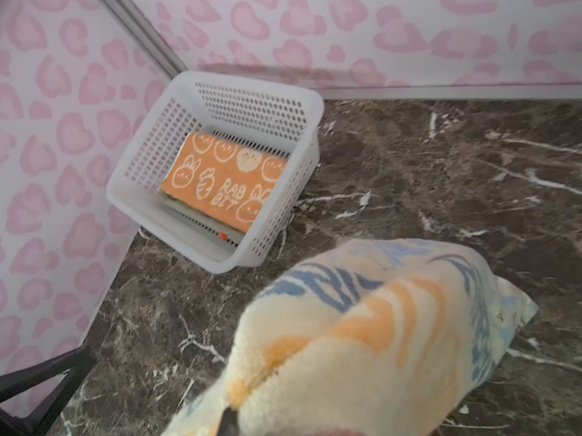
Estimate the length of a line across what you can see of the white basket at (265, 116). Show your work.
True span ≈ 26.8 cm
Edge pixels: (169, 245), (271, 82)
Apparent span = √((271 − 169)² + (245 − 82)²) = 192 px
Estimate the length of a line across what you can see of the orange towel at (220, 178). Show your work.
True span ≈ 12.2 cm
Edge pixels: (203, 213), (238, 145)
Apparent span = √((238 − 203)² + (213 − 145)²) = 76 px
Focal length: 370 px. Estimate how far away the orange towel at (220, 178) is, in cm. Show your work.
Distance = focal length × true span / apparent span = 370 × 12.2 / 76 = 59.4 cm
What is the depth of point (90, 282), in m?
0.76
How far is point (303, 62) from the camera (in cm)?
62.4
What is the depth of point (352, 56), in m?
0.56
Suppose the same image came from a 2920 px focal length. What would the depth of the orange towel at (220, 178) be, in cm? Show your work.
Distance = focal length × true span / apparent span = 2920 × 12.2 / 76 = 468.7 cm
